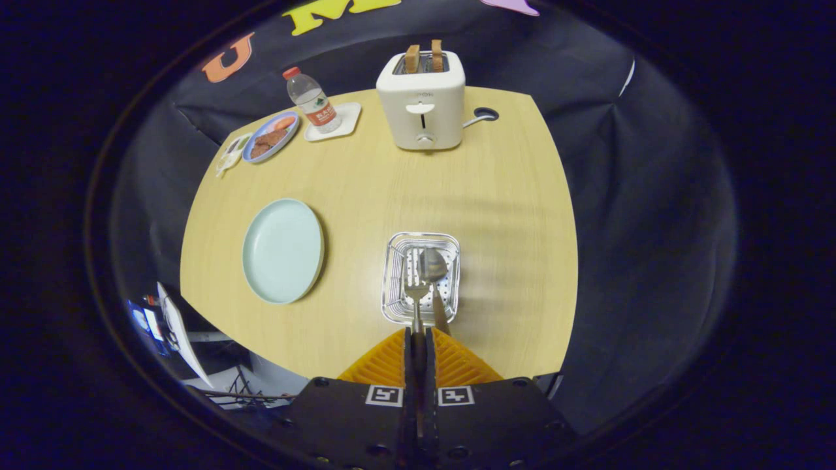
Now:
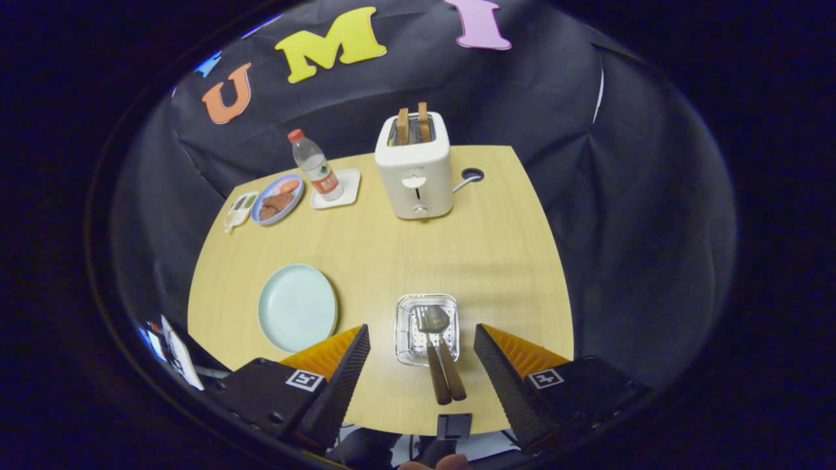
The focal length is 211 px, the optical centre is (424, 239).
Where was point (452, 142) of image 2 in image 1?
[467, 77]
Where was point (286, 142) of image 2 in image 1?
[283, 83]
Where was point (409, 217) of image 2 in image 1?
[411, 147]
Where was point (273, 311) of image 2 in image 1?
[258, 254]
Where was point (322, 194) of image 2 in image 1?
[318, 126]
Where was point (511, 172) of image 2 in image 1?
[529, 118]
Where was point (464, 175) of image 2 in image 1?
[476, 113]
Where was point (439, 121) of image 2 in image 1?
[454, 57]
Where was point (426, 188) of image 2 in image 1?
[433, 117]
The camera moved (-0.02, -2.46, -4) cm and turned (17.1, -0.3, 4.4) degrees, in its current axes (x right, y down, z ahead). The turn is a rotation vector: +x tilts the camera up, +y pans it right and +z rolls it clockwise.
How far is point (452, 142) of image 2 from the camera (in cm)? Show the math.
Match in image 1: (467, 77)
Lens distortion: too large to triangulate
Depth: about 66.3 cm
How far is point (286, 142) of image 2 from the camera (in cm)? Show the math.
Match in image 1: (283, 83)
Lens distortion: too large to triangulate
Depth: about 60.2 cm
